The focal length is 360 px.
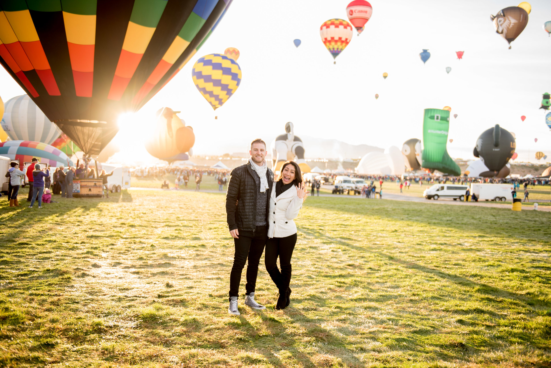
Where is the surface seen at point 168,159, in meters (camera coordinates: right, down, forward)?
(-11.86, -2.66, 39.81)

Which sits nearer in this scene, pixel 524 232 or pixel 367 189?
pixel 524 232

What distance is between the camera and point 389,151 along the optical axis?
2908 inches

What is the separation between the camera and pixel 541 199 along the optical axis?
2897 centimetres

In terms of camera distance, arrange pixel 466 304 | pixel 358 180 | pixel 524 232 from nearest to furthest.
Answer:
pixel 466 304
pixel 524 232
pixel 358 180

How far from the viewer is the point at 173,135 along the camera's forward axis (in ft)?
112

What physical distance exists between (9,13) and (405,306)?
9.33 meters

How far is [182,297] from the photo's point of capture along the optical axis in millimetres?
4344

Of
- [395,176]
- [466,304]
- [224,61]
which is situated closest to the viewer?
[466,304]

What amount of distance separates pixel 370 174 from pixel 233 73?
56.7 metres

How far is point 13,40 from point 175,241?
579 cm

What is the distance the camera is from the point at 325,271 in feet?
19.3

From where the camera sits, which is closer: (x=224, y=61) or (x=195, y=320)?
(x=195, y=320)

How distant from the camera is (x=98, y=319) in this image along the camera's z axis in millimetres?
3547

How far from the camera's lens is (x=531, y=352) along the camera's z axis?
3129mm

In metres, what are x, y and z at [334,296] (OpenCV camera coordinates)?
(0.75, 1.44, 4.60)

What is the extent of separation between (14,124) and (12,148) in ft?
38.4

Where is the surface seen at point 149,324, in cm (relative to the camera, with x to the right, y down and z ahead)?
(-123, 137, 352)

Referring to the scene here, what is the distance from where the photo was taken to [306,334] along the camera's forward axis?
3.42 m

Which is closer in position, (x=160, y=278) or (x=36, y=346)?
(x=36, y=346)

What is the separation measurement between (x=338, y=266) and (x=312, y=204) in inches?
537

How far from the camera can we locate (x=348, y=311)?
13.4 ft

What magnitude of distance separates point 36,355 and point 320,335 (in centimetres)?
236
